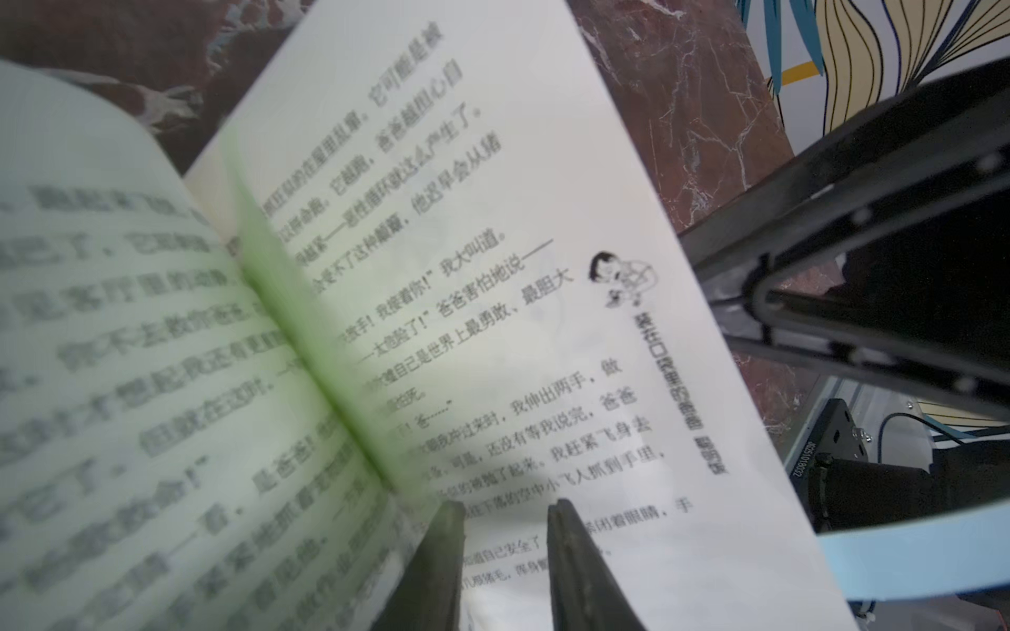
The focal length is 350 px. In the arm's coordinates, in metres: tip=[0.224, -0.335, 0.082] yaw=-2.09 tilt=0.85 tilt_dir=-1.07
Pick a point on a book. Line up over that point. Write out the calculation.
Book: at (394, 316)
Where the gripper would land: (494, 509)
Error right in the picture ≈ -0.031 m
Error up in the picture ≈ 0.049 m
Picture right, in the arm's axes = (cos(yaw), sin(yaw)) = (cos(-2.09), sin(-2.09)) = (-0.496, -0.868)
Picture up, in the arm's axes = (-sin(yaw), cos(yaw)) = (0.868, -0.496)
Move = error right * picture right + error up * picture up = -0.031 * (-0.496, -0.868) + 0.049 * (0.868, -0.496) = (0.058, 0.003) m
Goal = tip + move = (0.224, -0.335) + (0.058, 0.003) = (0.282, -0.332) m
Distance to move = sqrt(0.058^2 + 0.003^2) = 0.058 m
Already lined up (within 0.02 m)? 0.058 >= 0.02, so no
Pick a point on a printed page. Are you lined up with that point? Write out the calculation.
Printed page: at (443, 176)
Where the gripper would land: (494, 509)
Error right in the picture ≈ -0.029 m
Error up in the picture ≈ 0.075 m
Picture right, in the arm's axes = (cos(yaw), sin(yaw)) = (cos(-2.09), sin(-2.09)) = (-0.496, -0.868)
Picture up, in the arm's axes = (-sin(yaw), cos(yaw)) = (0.868, -0.496)
Move = error right * picture right + error up * picture up = -0.029 * (-0.496, -0.868) + 0.075 * (0.868, -0.496) = (0.079, -0.012) m
Goal = tip + move = (0.224, -0.335) + (0.079, -0.012) = (0.303, -0.347) m
Distance to move = sqrt(0.079^2 + (-0.012)^2) = 0.080 m
Lined up (within 0.02 m)? 0.080 >= 0.02, so no
